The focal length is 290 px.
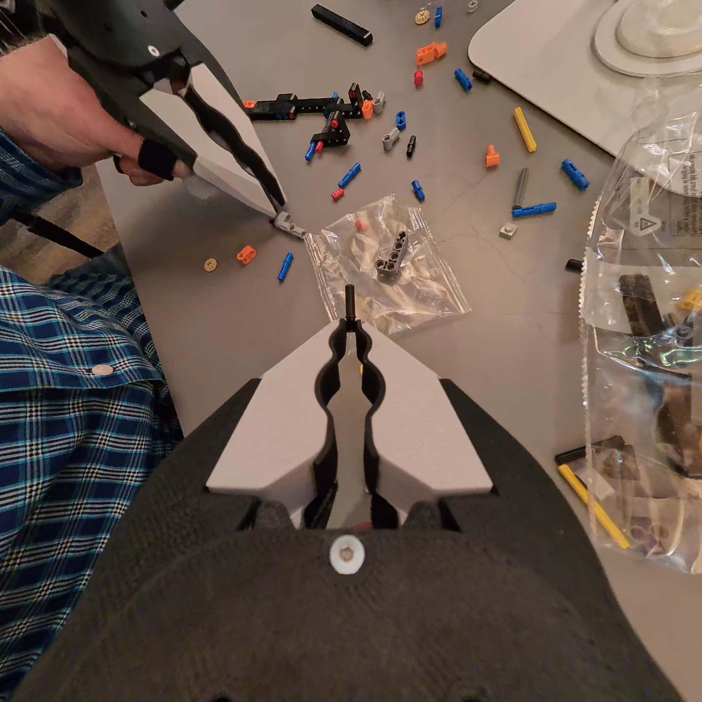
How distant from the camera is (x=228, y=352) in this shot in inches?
9.43

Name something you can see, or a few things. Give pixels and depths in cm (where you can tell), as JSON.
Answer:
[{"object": "white board", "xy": [532, 57], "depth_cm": 22.1}, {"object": "short black pin", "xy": [349, 300], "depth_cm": 15.0}, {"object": "small clear bag", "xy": [383, 265]}, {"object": "connector", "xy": [287, 223], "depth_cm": 25.0}]

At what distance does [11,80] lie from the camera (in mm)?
192

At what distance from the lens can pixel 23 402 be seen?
0.537 feet

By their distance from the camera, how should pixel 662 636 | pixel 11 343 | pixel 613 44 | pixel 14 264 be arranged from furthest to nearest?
pixel 14 264 > pixel 613 44 > pixel 11 343 > pixel 662 636

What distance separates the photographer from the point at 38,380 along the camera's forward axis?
0.17m

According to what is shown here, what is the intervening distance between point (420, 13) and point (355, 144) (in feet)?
0.47

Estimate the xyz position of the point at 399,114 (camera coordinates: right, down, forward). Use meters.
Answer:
(0.041, -0.198, 0.246)

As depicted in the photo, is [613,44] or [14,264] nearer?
[613,44]

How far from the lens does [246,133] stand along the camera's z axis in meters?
0.23

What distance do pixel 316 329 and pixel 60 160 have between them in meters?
0.24

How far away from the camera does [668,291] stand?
0.509ft

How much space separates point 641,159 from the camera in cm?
17.8

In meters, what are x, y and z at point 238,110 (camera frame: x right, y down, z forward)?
(-0.086, -0.185, 0.227)

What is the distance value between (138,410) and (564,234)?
1.028 ft

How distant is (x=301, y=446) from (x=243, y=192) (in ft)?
0.73

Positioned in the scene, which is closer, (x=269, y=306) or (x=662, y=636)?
(x=662, y=636)

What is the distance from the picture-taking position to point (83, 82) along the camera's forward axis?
0.19 meters
